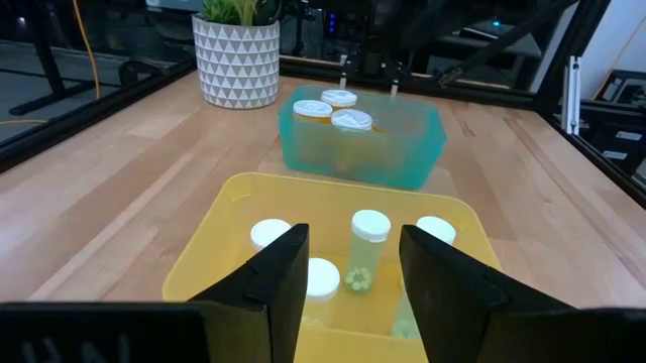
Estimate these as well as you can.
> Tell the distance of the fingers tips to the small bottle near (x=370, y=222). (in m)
0.119 m
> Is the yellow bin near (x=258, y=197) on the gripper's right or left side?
Left
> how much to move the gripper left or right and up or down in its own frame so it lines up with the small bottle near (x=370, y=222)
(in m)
0.021 m to the right, 0.046 m down
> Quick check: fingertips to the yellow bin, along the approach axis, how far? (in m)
0.147 m
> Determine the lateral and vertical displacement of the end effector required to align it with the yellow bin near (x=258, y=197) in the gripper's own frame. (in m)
0.064 m to the left, 0.043 m down
